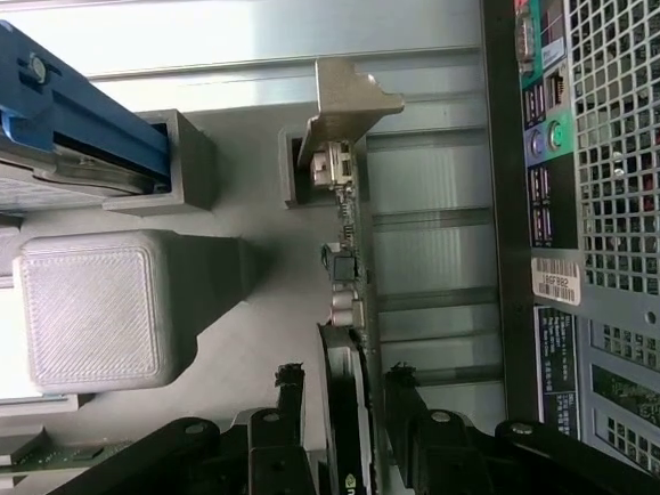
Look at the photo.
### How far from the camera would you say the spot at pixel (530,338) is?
21.0 cm

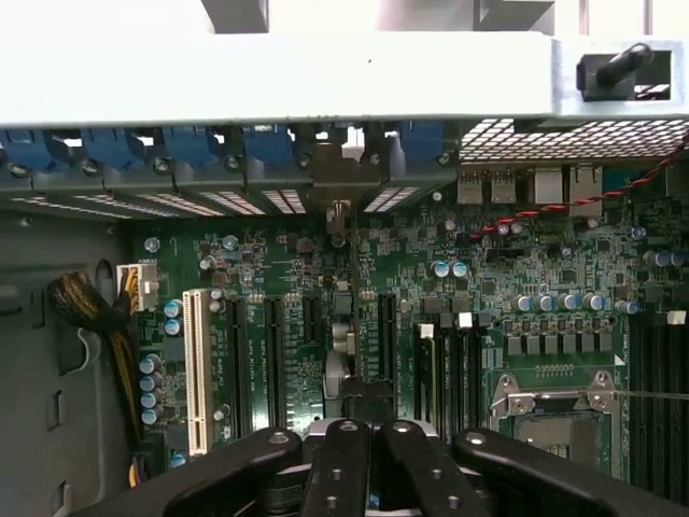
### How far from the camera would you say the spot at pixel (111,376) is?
21.4 cm

